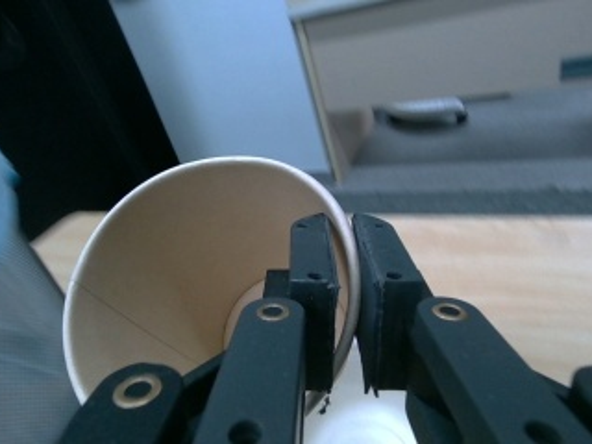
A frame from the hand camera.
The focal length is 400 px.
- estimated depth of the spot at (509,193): 1.3 m
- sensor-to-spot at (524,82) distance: 1.2 m
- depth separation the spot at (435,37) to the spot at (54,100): 0.2 m
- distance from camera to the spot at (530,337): 0.3 m
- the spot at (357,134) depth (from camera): 1.9 m
